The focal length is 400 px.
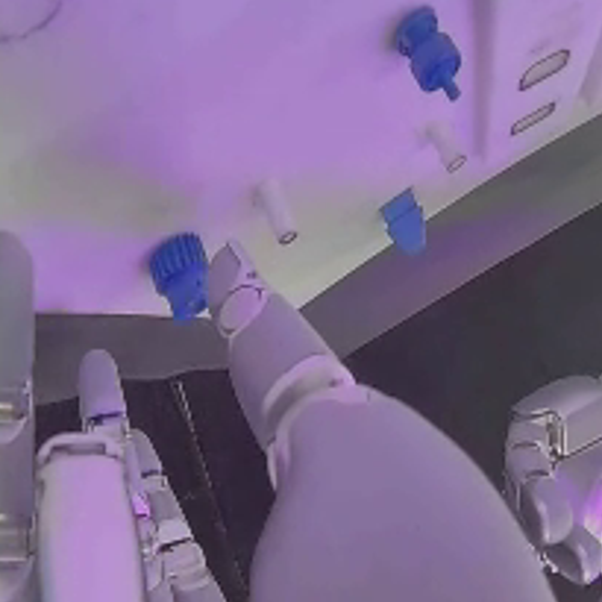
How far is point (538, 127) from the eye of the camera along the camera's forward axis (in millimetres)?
193

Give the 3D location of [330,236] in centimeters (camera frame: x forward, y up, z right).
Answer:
(22.4, 2.9, 1.6)

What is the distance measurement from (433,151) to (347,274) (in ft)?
0.424

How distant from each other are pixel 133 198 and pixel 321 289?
7.98 inches

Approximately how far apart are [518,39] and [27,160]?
0.494 feet

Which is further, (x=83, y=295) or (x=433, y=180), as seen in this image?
(x=433, y=180)

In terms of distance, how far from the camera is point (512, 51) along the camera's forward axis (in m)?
0.127

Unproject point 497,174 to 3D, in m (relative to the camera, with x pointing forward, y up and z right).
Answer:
(0.256, 0.074, 0.131)

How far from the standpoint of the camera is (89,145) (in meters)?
0.090

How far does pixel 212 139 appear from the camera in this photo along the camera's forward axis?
0.377ft

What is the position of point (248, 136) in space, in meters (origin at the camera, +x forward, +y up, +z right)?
(0.122, 0.041, -0.016)

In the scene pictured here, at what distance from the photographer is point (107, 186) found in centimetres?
10.6

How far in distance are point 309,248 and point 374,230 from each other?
48mm

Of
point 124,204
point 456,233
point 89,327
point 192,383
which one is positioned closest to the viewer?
point 124,204

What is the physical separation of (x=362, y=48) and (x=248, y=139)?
4.0 centimetres

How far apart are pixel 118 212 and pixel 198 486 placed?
2.955 feet

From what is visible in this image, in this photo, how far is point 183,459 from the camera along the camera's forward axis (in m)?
0.910

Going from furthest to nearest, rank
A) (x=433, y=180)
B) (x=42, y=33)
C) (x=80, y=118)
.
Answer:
(x=433, y=180) → (x=80, y=118) → (x=42, y=33)

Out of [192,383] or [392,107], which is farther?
[192,383]

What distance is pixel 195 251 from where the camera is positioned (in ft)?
0.479

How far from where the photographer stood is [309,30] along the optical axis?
97 millimetres

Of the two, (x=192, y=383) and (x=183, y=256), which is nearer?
(x=183, y=256)

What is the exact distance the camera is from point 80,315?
6.11 inches
